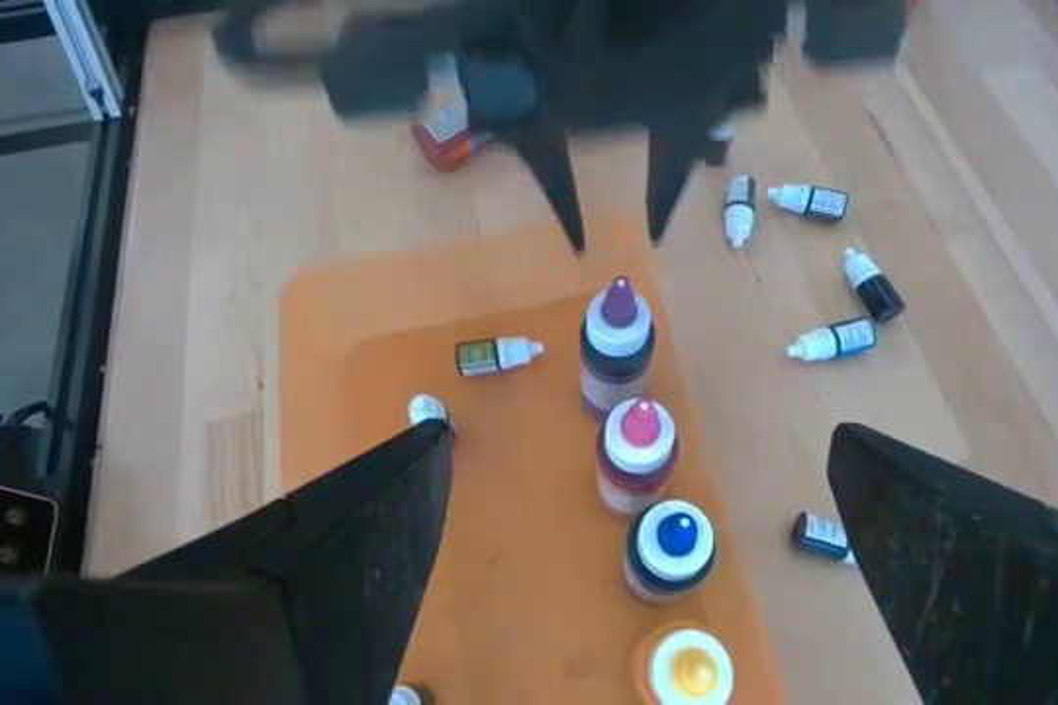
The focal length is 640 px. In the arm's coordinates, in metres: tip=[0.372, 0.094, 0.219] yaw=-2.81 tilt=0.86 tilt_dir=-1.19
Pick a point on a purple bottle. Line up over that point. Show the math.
Purple bottle: at (616, 331)
Spot straight below the gripper: (630, 615)
Error right in the image ≈ -0.003 m
Error up in the image ≈ 0.104 m
Image right, in the arm's axes = (cos(yaw), sin(yaw)) = (cos(-2.81), sin(-2.81)) = (-0.946, -0.326)
Image up, in the arm's axes = (-sin(yaw), cos(yaw)) = (0.326, -0.946)
Move = error right * image right + error up * image up = -0.003 * (-0.946, -0.326) + 0.104 * (0.326, -0.946) = (0.037, -0.097) m
Goal = tip + move = (0.372, 0.094) + (0.037, -0.097) = (0.409, -0.003) m
Length of the move = sqrt(0.037^2 + (-0.097)^2) = 0.104 m
Lined up before the move (within 0.02 m)? 0.104 >= 0.02, so no
